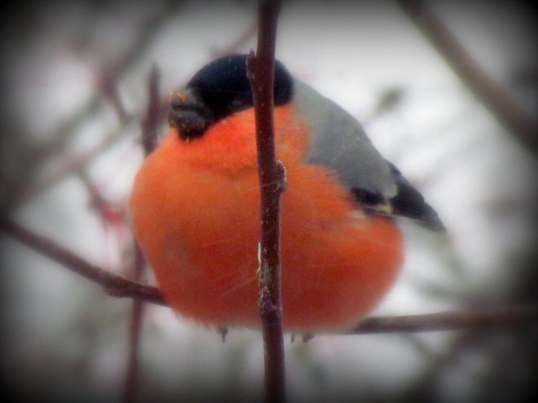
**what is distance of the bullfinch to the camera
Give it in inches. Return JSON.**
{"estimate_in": 10.1}

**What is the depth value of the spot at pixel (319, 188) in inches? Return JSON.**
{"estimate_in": 10.6}

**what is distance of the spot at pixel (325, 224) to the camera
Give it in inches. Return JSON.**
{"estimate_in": 10.3}

